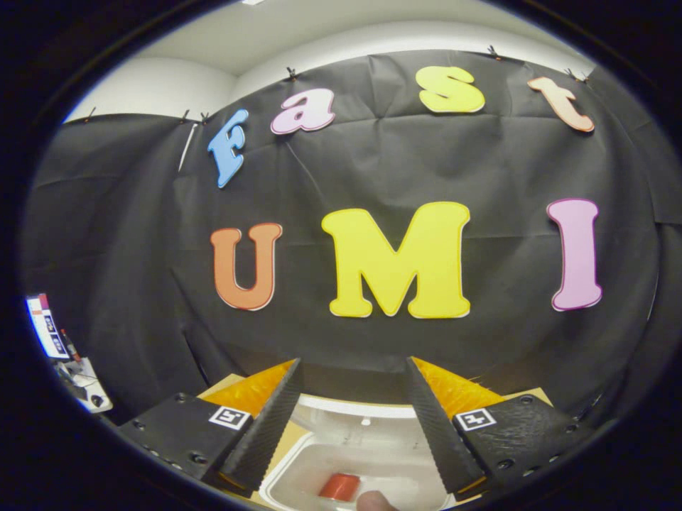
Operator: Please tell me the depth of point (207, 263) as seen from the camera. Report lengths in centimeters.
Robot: The camera is 73.6 centimeters from point (207, 263).
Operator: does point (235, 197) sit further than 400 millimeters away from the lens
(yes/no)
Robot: yes
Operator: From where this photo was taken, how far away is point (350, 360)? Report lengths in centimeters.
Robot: Depth: 55.6 centimeters.
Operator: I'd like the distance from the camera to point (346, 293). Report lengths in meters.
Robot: 0.553 meters, roughly.
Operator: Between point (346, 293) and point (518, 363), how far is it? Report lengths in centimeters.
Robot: They're about 51.6 centimeters apart.
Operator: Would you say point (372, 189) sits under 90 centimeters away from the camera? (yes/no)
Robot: yes
